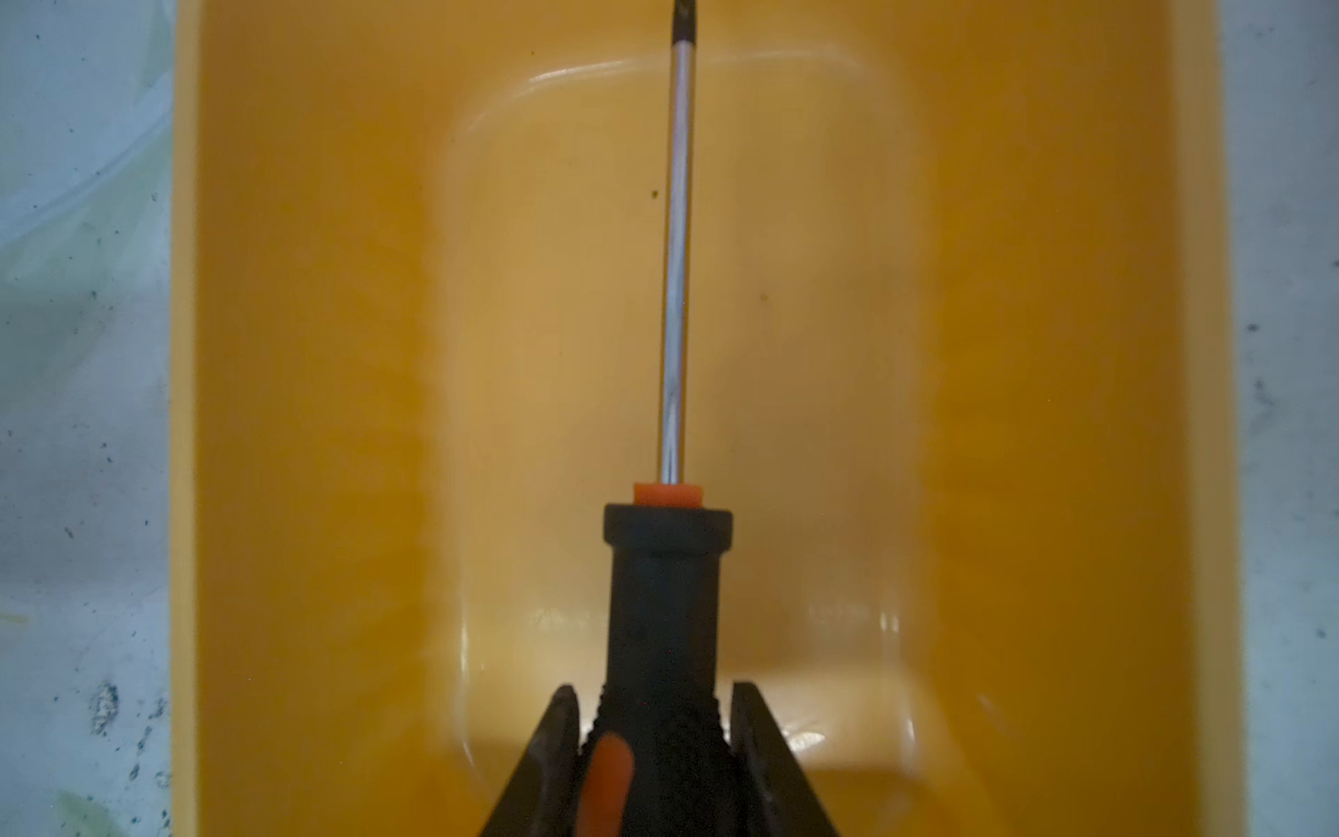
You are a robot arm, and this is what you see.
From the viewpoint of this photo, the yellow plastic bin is 4 inches away.
